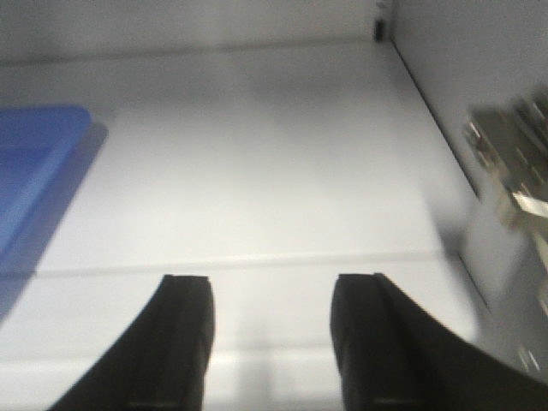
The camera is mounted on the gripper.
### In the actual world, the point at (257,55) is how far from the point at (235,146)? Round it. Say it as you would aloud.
nineteen centimetres

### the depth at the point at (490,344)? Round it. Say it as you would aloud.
twenty-one centimetres

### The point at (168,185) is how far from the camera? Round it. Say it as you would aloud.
thirty-three centimetres

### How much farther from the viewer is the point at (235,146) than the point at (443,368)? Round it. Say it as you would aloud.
twenty-nine centimetres

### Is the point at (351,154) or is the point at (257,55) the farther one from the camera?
the point at (257,55)

